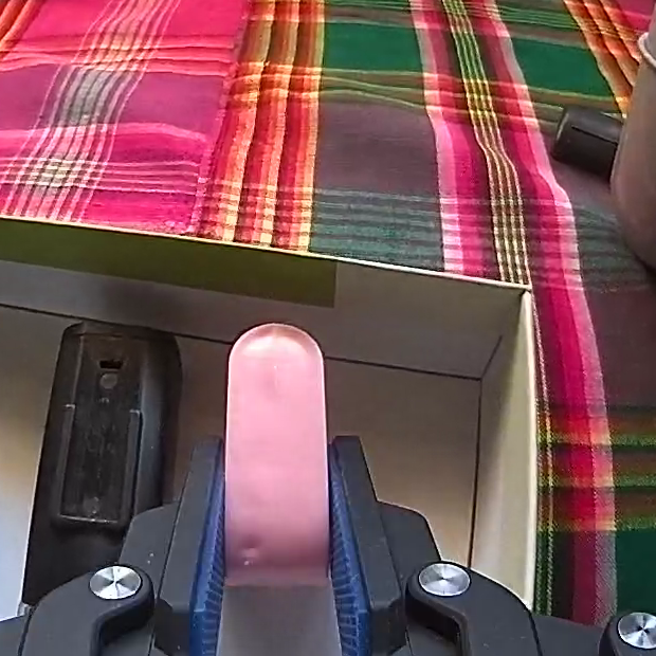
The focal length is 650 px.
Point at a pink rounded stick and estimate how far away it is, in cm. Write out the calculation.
Pixel: (275, 441)
Edge pixels: (276, 323), (276, 586)
Size in pixels = 586 - 323 = 263 px
Physical size ≈ 4.8 cm
Distance from the camera = focal length × physical size / size in pixels = 650 × 4.8 / 263 = 11.9 cm
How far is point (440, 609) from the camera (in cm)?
7.4
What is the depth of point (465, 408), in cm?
13.6
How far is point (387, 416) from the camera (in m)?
0.136
